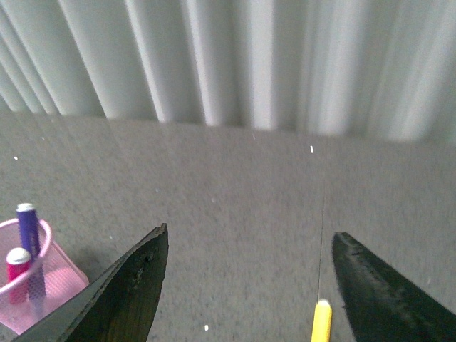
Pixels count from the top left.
Q: Would moving the gripper 8 inches in its pointing direction leave it still before the yellow marker at 323,313? (Y/N)
A: N
Q: The yellow marker at 323,313 — how much sideways and how much up or down to line up?
A: 3.4 inches to the right, 7.4 inches down
